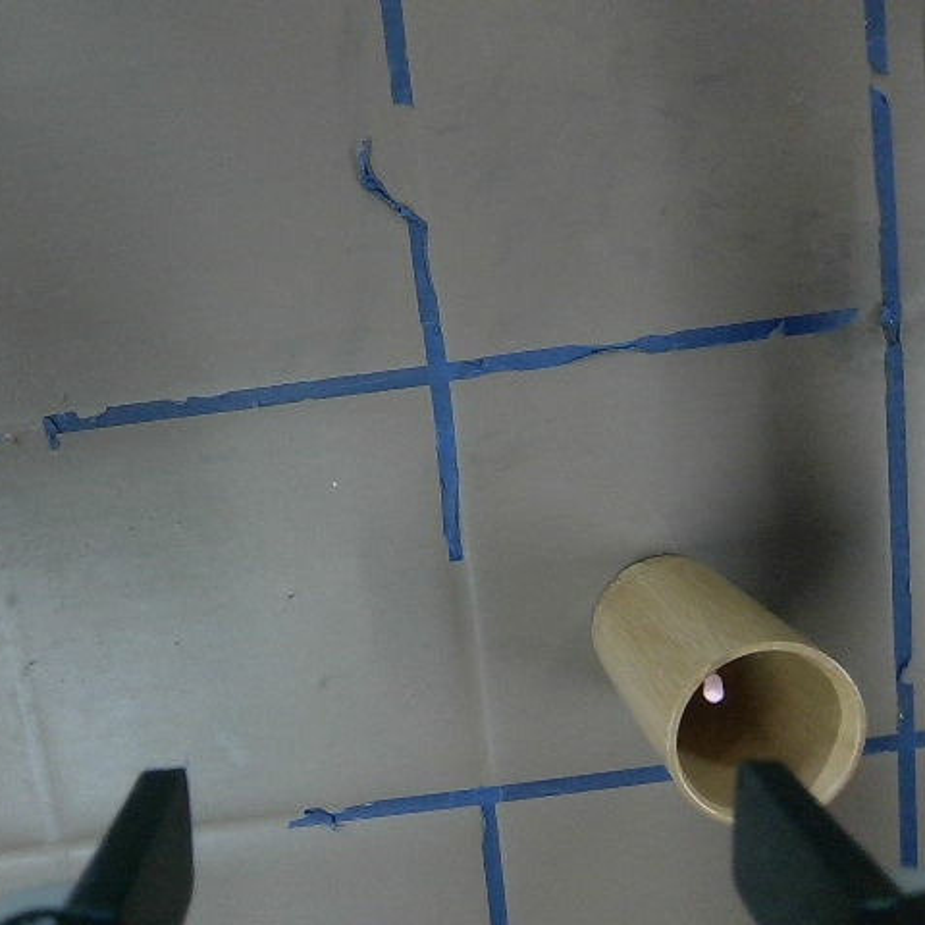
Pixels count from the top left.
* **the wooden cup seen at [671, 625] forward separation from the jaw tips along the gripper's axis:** 0.24 m
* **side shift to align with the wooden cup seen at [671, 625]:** right 0.11 m
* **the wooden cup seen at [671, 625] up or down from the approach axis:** down
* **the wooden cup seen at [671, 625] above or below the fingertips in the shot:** above
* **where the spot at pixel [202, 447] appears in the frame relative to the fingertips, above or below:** above
